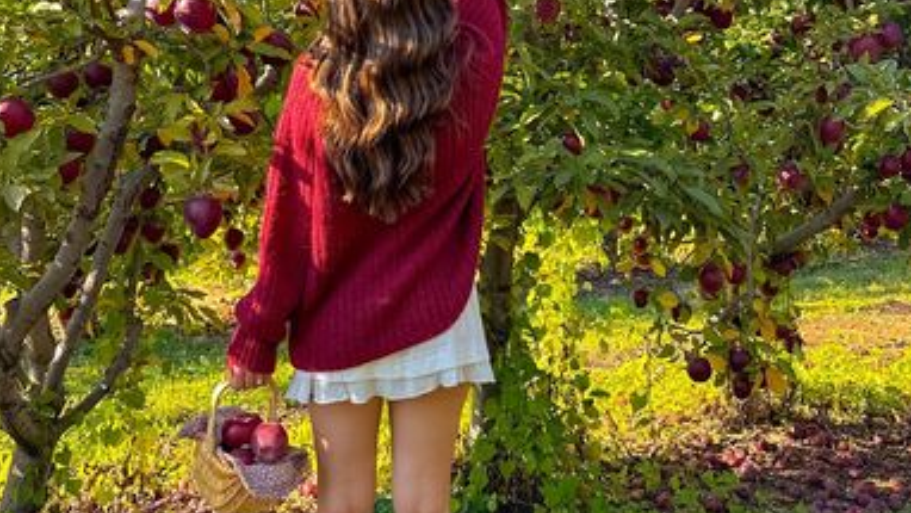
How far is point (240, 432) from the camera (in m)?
2.23
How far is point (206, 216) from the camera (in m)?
2.25
